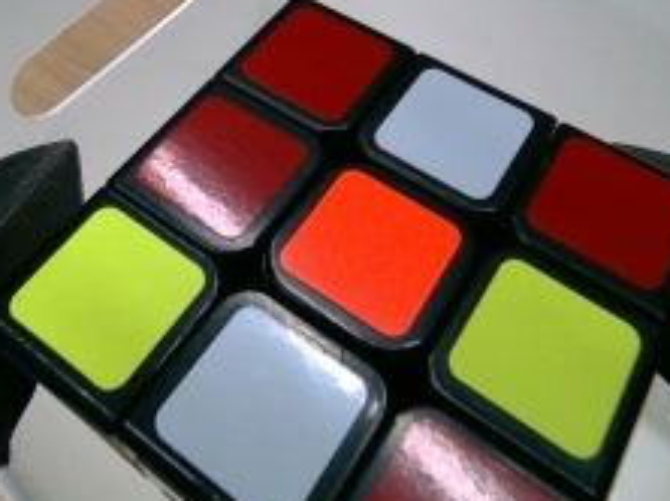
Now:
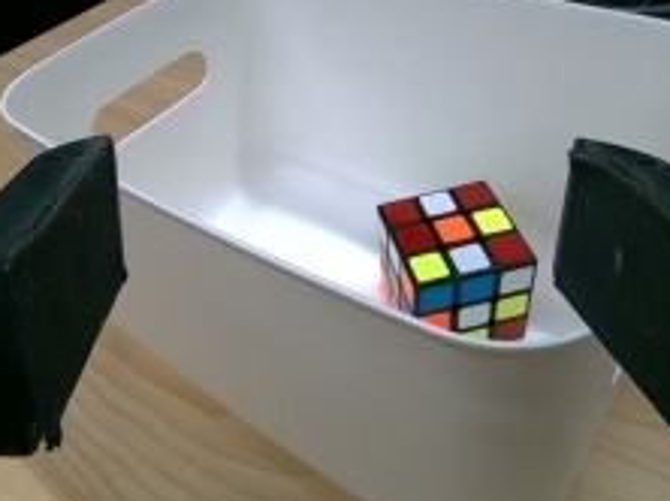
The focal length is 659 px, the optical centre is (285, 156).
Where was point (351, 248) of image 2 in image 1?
hidden
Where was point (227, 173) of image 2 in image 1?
hidden
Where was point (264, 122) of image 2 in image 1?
hidden
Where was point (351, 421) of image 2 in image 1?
out of view
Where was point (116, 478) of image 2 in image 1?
out of view
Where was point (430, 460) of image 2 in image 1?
out of view
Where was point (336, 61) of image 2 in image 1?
out of view
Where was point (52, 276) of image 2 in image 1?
on the gripper
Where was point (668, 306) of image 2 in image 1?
on the gripper
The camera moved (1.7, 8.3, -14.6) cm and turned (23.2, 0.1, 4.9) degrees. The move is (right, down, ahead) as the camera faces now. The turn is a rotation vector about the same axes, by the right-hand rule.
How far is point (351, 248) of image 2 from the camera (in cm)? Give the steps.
Match in image 1: hidden, so can't triangulate
Depth ≈ 38.1 cm
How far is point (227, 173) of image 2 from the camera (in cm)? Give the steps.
Match in image 1: hidden, so can't triangulate
Depth ≈ 42.4 cm
